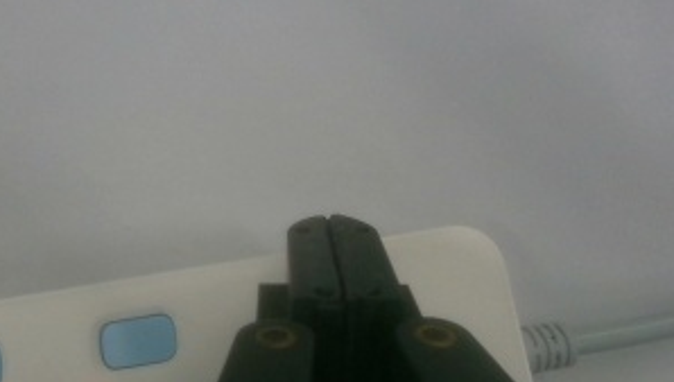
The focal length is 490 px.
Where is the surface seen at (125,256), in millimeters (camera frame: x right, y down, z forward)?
(-65, 20, 144)

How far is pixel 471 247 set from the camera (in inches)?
5.00

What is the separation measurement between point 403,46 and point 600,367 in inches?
4.63

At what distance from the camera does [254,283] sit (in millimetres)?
118

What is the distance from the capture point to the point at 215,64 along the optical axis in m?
0.162

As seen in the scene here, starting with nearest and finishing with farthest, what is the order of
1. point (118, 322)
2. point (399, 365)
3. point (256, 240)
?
point (399, 365), point (118, 322), point (256, 240)

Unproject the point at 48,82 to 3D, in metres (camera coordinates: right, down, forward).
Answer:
(-0.094, -0.036, 0.154)

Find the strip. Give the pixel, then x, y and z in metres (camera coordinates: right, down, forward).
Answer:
[179, 292], at (-0.038, 0.025, 0.115)

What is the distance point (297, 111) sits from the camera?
6.34 inches

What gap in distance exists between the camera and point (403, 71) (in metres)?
0.169

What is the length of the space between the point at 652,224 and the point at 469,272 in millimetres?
79

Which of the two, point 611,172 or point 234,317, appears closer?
point 234,317

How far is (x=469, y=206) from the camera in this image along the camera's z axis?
0.161 meters

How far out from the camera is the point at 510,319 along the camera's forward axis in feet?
0.407

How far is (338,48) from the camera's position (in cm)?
16.8

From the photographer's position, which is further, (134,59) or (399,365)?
(134,59)

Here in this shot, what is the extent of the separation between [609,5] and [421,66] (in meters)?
0.070

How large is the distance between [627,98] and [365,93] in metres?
0.087
